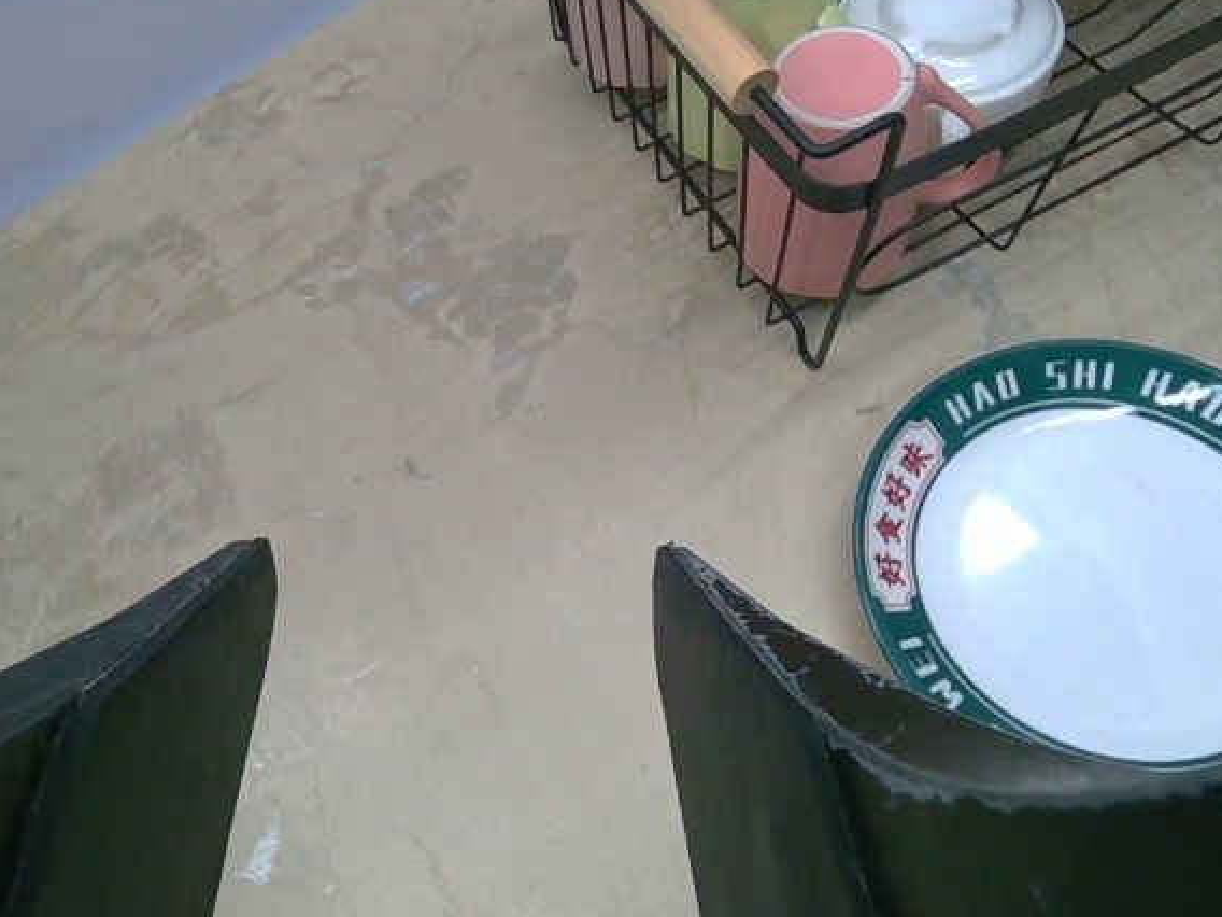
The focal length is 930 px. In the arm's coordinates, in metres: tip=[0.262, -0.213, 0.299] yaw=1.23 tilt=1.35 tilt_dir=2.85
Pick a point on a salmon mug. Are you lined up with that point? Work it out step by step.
Salmon mug: at (853, 78)
Where the gripper would land, going straight down: (630, 785)
Error right in the picture: about 0.118 m
Error up in the picture: about 0.248 m
Picture right, in the arm's axes = (cos(yaw), sin(yaw)) = (cos(1.23), sin(1.23)) = (0.334, 0.942)
Picture up, in the arm's axes = (-sin(yaw), cos(yaw)) = (-0.942, 0.334)
Move = error right * picture right + error up * picture up = 0.118 * (0.334, 0.942) + 0.248 * (-0.942, 0.334) = (-0.194, 0.194) m
Target = tip + move = (0.262, -0.213) + (-0.194, 0.194) = (0.068, -0.019) m
Length of the move = sqrt((-0.194)^2 + 0.194^2) = 0.274 m
Lined up (within 0.02 m)? 0.274 >= 0.02, so no
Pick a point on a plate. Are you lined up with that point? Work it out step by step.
Plate: at (1130, 558)
Where the gripper would land, going straight down: (630, 785)
Error right in the picture: about 0.214 m
Error up in the picture: about 0.081 m
Picture right, in the arm's axes = (cos(yaw), sin(yaw)) = (cos(1.23), sin(1.23)) = (0.334, 0.942)
Picture up, in the arm's axes = (-sin(yaw), cos(yaw)) = (-0.942, 0.334)
Move = error right * picture right + error up * picture up = 0.214 * (0.334, 0.942) + 0.081 * (-0.942, 0.334) = (-0.005, 0.229) m
Target = tip + move = (0.262, -0.213) + (-0.005, 0.229) = (0.257, 0.016) m
Length of the move = sqrt((-0.005)^2 + 0.229^2) = 0.229 m
Lined up (within 0.02 m)? 0.229 >= 0.02, so no
